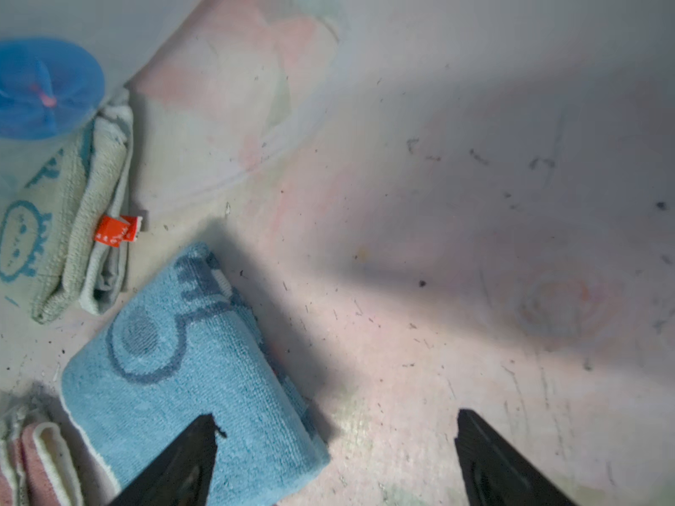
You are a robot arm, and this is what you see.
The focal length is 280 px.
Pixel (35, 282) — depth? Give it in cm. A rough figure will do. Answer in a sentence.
The camera is separated from pixel (35, 282) by 17 cm.
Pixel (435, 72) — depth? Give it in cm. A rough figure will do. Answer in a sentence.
The camera is separated from pixel (435, 72) by 14 cm.
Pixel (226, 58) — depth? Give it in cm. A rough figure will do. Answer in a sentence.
The camera is separated from pixel (226, 58) by 17 cm.
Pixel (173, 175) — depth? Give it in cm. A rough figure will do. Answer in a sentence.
The camera is separated from pixel (173, 175) by 18 cm.
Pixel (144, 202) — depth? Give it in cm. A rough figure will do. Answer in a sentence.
The camera is separated from pixel (144, 202) by 19 cm.
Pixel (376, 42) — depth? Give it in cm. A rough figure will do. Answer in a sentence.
The camera is separated from pixel (376, 42) by 15 cm.
